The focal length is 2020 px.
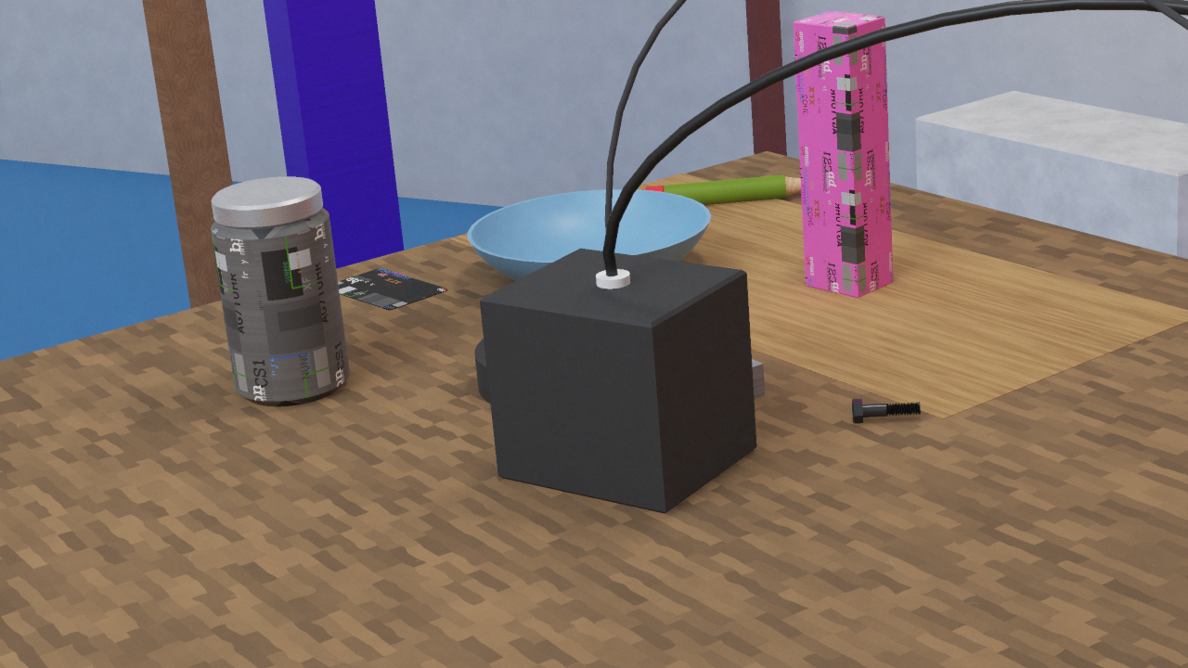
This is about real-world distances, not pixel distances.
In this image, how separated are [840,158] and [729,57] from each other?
9.399 feet

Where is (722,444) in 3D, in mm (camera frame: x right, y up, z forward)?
(71, -61, 1115)

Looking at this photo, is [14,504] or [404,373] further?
[404,373]

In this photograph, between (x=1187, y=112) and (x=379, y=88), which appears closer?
(x=379, y=88)

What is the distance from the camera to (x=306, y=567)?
3.450 ft

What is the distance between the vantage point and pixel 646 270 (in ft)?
3.683

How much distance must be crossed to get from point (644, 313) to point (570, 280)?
7.5 centimetres

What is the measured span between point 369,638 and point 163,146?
4.291 meters

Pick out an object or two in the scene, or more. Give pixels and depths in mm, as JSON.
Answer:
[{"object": "jar", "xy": [279, 290], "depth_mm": 1240}, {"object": "box", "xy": [844, 157], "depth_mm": 1347}]

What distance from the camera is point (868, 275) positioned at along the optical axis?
137.8 cm

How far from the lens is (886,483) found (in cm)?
109.1

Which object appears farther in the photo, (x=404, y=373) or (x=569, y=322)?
(x=404, y=373)

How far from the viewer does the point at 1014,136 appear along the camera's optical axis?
3230mm

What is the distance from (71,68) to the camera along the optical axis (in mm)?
5181

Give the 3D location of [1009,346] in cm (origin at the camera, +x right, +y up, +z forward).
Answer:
(26.1, -0.8, 126.8)

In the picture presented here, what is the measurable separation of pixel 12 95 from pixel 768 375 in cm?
444.1

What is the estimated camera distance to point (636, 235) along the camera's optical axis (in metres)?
1.510

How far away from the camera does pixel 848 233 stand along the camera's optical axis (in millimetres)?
1364
